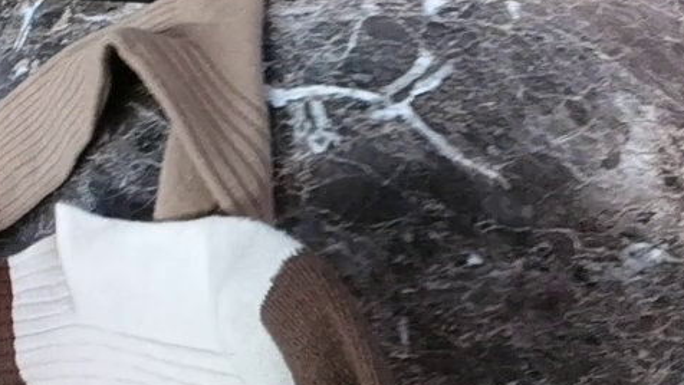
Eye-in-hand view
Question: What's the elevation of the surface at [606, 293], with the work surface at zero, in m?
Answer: about 0.000 metres

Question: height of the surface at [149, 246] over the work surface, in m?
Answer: about 0.019 metres

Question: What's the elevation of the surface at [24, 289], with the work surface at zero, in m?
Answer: about 0.016 metres

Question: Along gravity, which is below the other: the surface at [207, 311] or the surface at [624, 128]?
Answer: the surface at [624, 128]

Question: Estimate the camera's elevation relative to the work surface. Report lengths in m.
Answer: about 0.154 metres

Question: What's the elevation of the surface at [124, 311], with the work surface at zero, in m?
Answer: about 0.016 metres

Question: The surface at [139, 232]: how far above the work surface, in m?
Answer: about 0.017 metres

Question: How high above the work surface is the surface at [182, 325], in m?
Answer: about 0.017 metres

